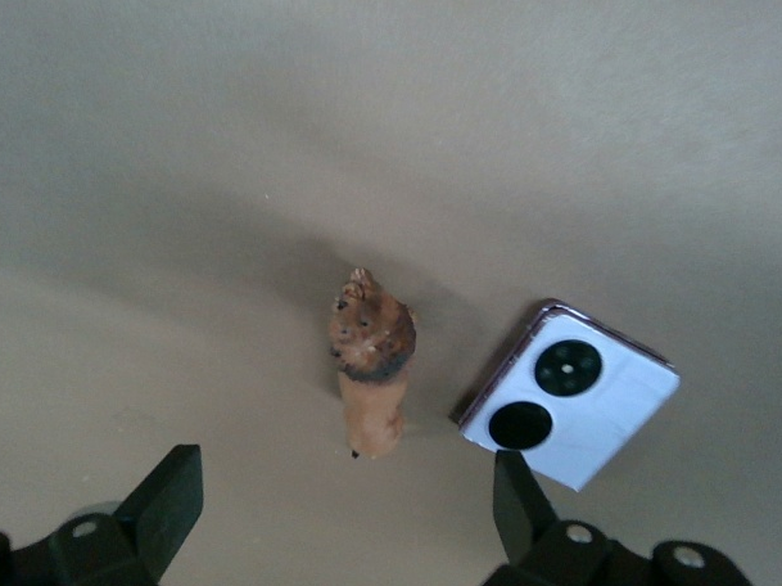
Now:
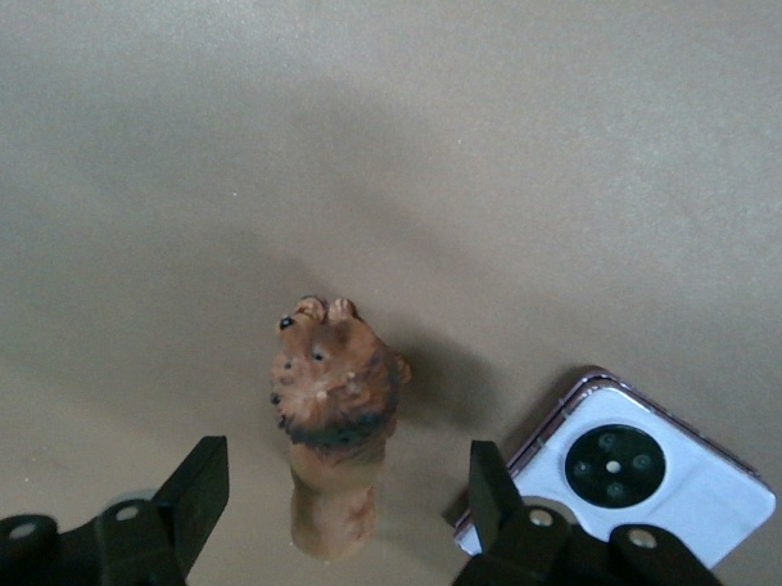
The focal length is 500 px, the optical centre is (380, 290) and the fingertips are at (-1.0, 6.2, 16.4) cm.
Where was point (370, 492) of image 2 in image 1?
[398, 406]
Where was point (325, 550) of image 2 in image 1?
[373, 448]
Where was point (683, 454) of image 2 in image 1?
[616, 354]
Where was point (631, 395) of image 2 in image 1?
[578, 318]
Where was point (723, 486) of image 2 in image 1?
[644, 373]
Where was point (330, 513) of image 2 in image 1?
[374, 423]
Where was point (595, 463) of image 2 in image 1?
[554, 367]
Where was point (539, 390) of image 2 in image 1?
[512, 318]
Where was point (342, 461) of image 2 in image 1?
[382, 388]
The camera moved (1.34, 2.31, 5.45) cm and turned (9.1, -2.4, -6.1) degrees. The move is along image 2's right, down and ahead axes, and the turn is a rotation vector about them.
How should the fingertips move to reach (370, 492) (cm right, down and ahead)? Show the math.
Same point in image 1: (398, 406)
Lens distortion: small
Corrected for the turn = (398, 406) rotated by (-9.1, 2.4, 6.1) degrees = (403, 496)
Parallax in x = 403 - 370 = 33 px
Pixels from centre = 403 - 380 = 23 px
Depth = (focal length * move right - pixels from centre * move ahead) / parallax = (500 * 1.34 - 23 * 5.45) / 33 = (670 - 125.35) / 33 = 544.65 / 33 = 16.5 cm
Right of the camera = (x - centre x) * depth / focal length = (370 - 380) * 16.5 / 500 = -0.3 cm
Down from the camera = (y - centre y) * depth / focal length = (492 - 290) * 16.5 / 500 = 6.7 cm
Offset = (right, down, depth) - fingertips = (-0.3, 6.7, 16.5) - (-1.0, 6.2, 16.4) = (0.7, 0.5, 0.1) cm
Between the fingers? yes
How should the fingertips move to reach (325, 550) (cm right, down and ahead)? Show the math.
Same point in image 1: (373, 448)
Lens distortion: small
Corrected for the turn = (373, 448) rotated by (-9.1, 2.4, 6.1) degrees = (372, 540)
Parallax in x = 372 - 325 = 47 px
Pixels from centre = 372 - 380 = -8 px
Depth = (focal length * move right - pixels from centre * move ahead) / parallax = (500 * 1.34 - (-8) * 5.45) / 47 = (670 - (-43.6)) / 47 = 713.6 / 47 = 15.2 cm
Right of the camera = (x - centre x) * depth / focal length = (325 - 380) * 15.2 / 500 = -1.7 cm
Down from the camera = (y - centre y) * depth / focal length = (550 - 290) * 15.2 / 500 = 7.9 cm
Offset = (right, down, depth) - fingertips = (-1.7, 7.9, 15.2) - (-1.0, 6.2, 16.4) = (-0.7, 1.7, -1.2) cm
Between the fingers? maybe
